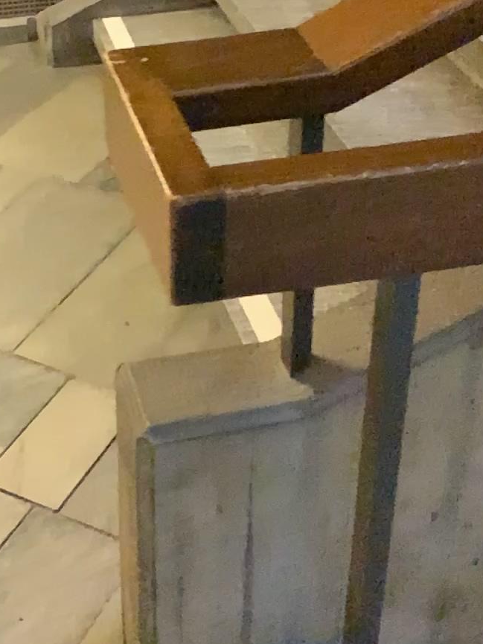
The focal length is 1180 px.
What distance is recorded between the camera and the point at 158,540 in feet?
4.88

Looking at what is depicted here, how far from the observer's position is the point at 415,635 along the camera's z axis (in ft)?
5.63

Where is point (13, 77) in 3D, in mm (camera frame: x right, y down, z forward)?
(-642, -686, 3259)

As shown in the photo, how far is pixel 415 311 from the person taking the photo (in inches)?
55.2

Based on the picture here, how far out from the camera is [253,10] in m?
3.03

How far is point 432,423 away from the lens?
1.50m

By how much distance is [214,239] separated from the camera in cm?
101

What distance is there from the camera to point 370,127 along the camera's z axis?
2382mm

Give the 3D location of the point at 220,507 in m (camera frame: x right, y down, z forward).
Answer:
(-0.03, 0.22, 1.48)

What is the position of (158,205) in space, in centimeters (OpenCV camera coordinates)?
(-7, -10, 102)

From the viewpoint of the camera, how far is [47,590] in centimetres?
183

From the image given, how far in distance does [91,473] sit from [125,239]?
2.22 feet

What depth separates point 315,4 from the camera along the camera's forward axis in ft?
9.77
